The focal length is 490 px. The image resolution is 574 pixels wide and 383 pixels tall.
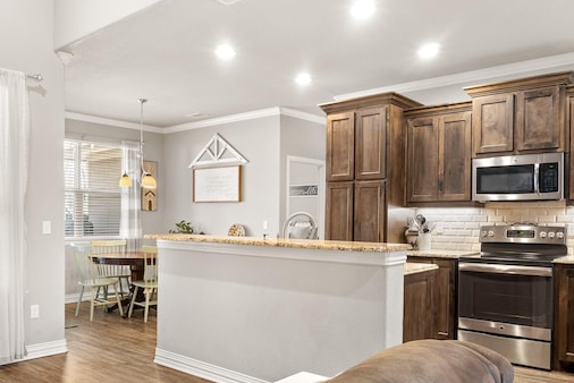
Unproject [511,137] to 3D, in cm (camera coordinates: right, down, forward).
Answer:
(203, -49, 459)

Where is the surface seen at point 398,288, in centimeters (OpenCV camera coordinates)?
(65, 57, 291)

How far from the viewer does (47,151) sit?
4.30 metres

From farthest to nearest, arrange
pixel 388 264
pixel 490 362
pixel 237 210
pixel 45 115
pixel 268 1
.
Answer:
pixel 237 210 → pixel 45 115 → pixel 268 1 → pixel 388 264 → pixel 490 362

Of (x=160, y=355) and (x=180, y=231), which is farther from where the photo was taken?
(x=180, y=231)

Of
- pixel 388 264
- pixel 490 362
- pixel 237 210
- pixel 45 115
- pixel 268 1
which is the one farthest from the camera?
pixel 237 210

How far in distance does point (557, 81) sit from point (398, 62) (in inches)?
54.1

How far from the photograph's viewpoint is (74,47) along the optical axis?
4371mm

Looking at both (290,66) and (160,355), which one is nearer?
(160,355)

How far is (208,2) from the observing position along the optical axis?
3.50 meters

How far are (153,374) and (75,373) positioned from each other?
62 centimetres

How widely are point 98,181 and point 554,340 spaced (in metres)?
6.22

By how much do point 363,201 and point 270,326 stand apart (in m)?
2.27

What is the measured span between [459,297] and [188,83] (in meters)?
3.67

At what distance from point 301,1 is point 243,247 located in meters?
1.78

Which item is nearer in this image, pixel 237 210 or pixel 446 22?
pixel 446 22

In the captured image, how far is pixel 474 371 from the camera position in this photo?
1.06 metres

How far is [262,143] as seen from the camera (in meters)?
7.05

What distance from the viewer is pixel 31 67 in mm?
4227

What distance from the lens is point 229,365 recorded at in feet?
11.6

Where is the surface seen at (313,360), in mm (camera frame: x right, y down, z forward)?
(167, 1071, 3084)

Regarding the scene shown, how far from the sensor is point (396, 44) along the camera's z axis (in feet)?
14.4

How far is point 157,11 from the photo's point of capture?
3628 mm
